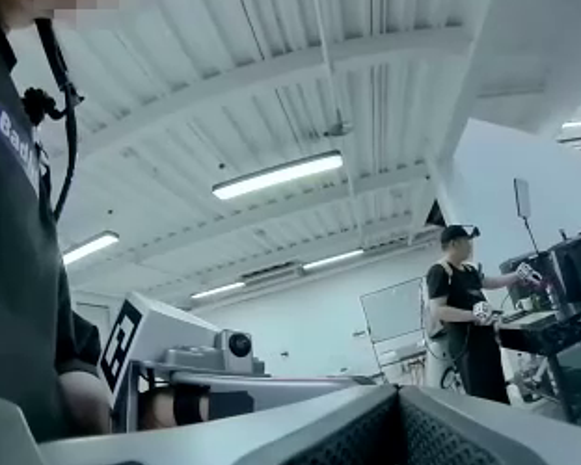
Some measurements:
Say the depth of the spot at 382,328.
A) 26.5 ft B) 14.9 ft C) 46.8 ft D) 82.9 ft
B) 14.9 ft
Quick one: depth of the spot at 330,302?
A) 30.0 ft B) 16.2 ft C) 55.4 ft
B) 16.2 ft
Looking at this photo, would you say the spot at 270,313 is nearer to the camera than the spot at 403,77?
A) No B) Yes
A) No
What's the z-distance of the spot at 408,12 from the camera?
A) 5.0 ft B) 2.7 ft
A) 5.0 ft
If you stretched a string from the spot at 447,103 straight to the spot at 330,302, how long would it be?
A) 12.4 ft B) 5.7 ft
A) 12.4 ft
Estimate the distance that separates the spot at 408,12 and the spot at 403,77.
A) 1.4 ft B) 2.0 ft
B) 2.0 ft
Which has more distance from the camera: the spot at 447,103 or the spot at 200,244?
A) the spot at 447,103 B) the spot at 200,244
B) the spot at 200,244
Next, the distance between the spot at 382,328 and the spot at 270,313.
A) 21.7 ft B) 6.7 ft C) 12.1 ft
B) 6.7 ft
